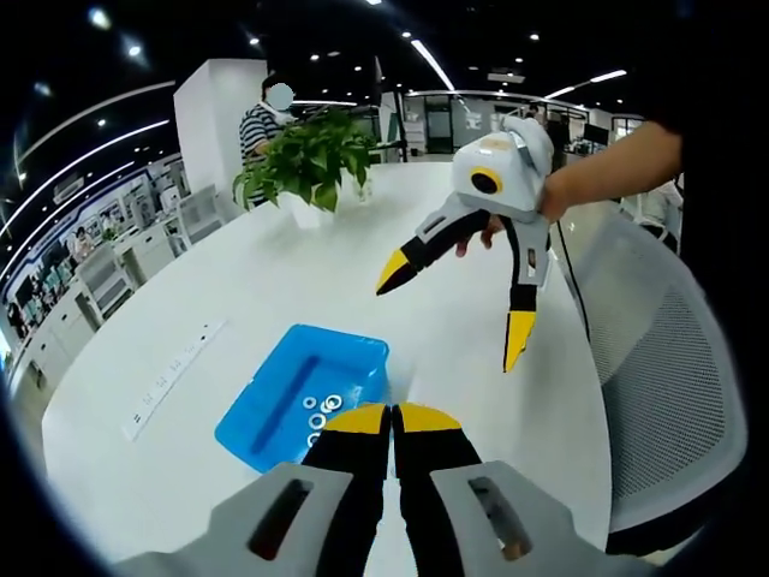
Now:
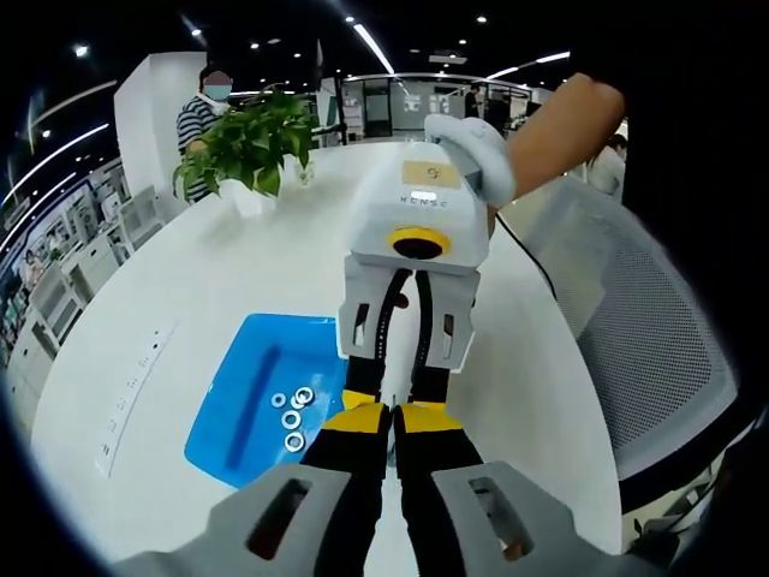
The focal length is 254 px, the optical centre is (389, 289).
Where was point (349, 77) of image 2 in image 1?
[410, 92]
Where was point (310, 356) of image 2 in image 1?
[347, 369]
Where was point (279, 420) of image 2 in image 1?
[306, 420]
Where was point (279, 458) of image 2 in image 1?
[300, 454]
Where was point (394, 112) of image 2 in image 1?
[456, 129]
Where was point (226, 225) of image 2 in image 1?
[283, 234]
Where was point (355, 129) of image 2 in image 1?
[417, 144]
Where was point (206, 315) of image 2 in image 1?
[255, 317]
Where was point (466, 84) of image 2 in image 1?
[525, 104]
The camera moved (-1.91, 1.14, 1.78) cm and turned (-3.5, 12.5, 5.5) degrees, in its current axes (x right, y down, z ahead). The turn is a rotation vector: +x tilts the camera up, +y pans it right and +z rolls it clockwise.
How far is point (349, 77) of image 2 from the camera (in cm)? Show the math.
Same point in image 1: (410, 92)
Lens distortion: too large to triangulate
Depth ≈ 434.2 cm
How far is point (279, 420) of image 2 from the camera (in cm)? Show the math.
Same point in image 1: (306, 420)
Lens distortion: too large to triangulate
Depth ≈ 20.0 cm
